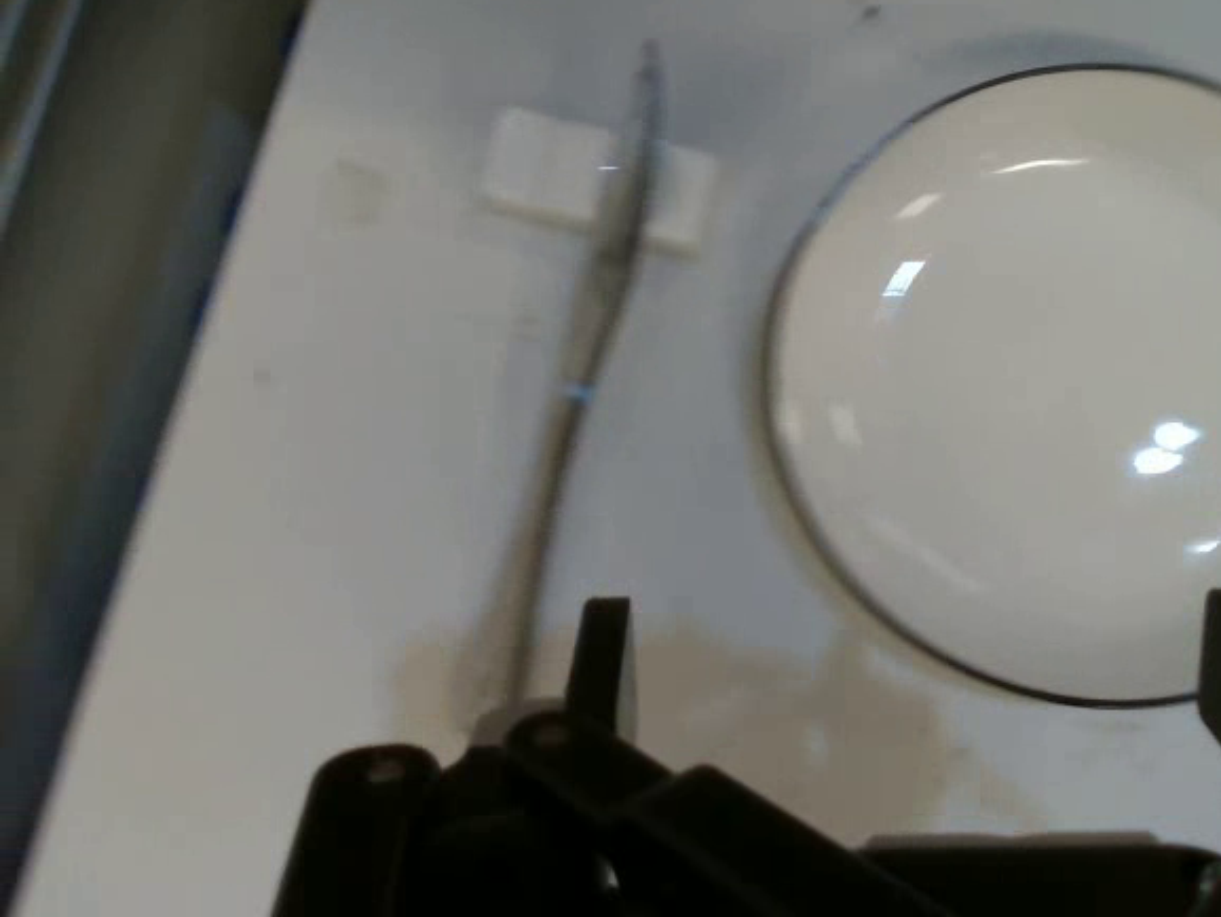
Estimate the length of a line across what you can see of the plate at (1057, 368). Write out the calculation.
Actual span ≈ 18.3 cm
Edges: (1057, 68), (1057, 700)
Span in pixels = 700 - 68 = 632 px
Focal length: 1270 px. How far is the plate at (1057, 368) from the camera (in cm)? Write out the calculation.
Distance = focal length · actual span / span in pixels = 1270 · 18.3 / 632 = 36.8 cm
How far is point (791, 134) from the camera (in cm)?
41.6
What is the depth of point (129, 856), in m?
0.420
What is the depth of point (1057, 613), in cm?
38.2
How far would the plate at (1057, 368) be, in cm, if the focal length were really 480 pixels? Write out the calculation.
Distance = focal length · actual span / span in pixels = 480 · 18.3 / 632 = 13.9 cm
